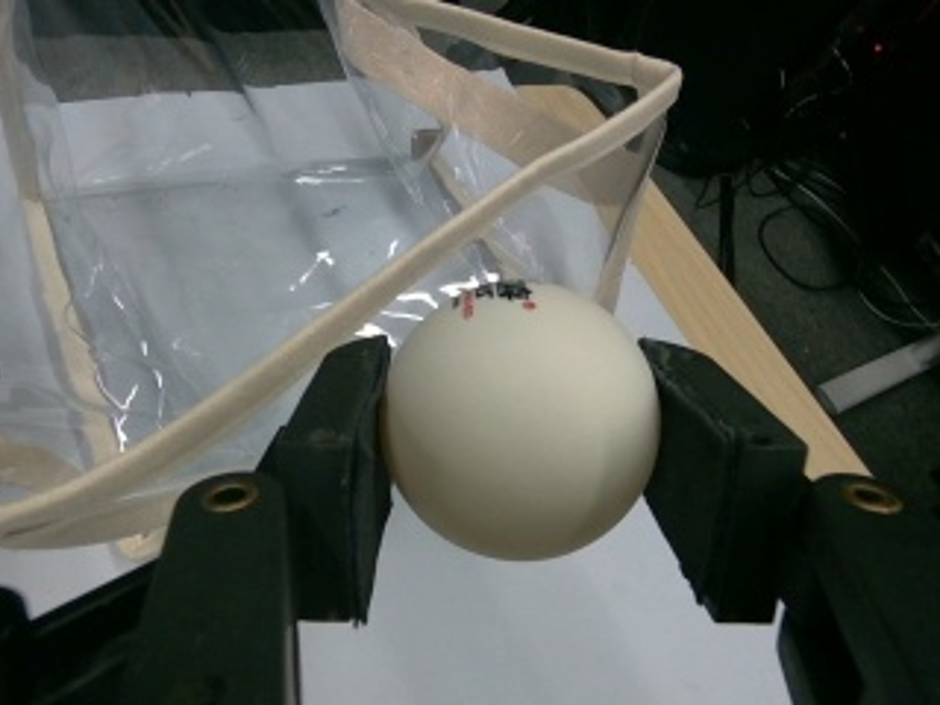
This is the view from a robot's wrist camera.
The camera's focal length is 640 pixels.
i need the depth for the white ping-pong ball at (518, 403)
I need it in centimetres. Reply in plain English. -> About 8.0 cm.
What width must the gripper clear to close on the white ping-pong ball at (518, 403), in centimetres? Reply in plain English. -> Looks like 3.7 cm.
